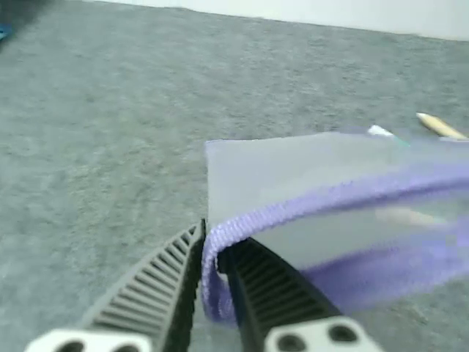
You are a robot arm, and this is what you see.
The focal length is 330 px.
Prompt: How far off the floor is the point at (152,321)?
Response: 15.4cm

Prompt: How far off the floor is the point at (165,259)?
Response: 14.0cm

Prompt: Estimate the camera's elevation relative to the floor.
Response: 23.9cm

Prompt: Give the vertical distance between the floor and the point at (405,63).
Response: 0.0cm

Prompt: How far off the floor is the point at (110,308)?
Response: 15.2cm

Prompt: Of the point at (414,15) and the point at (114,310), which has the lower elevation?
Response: the point at (414,15)

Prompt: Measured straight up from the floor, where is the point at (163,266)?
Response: 14.3cm

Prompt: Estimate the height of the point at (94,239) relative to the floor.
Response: 0.0cm

